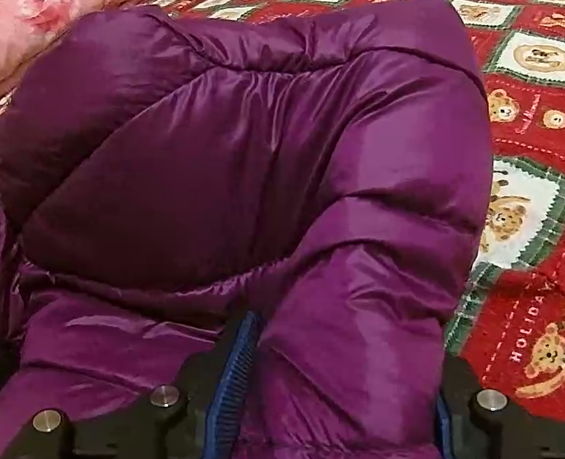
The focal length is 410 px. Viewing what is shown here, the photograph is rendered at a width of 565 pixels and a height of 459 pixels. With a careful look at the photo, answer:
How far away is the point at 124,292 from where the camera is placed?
12.6cm

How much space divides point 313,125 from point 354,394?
0.070m

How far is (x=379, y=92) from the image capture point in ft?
0.332

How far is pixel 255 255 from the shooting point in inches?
4.71

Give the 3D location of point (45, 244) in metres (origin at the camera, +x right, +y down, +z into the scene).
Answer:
(-0.083, 0.006, 0.125)

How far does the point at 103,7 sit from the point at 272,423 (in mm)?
862

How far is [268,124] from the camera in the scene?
0.364 ft

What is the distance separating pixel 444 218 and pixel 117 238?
0.312 ft

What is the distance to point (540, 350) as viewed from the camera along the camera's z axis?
0.129 meters

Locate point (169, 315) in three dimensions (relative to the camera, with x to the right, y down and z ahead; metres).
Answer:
(-0.036, 0.027, 0.124)

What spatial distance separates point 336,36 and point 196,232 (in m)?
0.071

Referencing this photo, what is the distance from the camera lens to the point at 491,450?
58mm

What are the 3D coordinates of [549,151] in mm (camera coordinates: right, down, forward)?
(152, -45, 194)

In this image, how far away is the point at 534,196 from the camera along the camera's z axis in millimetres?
178

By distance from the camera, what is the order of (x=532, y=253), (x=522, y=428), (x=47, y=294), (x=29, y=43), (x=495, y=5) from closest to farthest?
(x=522, y=428) → (x=47, y=294) → (x=532, y=253) → (x=495, y=5) → (x=29, y=43)

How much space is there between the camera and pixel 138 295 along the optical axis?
12.5cm

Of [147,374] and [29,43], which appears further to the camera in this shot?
[29,43]

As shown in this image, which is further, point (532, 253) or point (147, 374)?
point (532, 253)

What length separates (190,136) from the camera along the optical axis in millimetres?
110

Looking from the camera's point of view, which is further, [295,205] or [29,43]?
[29,43]

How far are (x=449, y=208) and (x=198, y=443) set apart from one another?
76mm

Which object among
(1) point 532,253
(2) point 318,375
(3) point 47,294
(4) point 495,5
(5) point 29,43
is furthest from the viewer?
(5) point 29,43
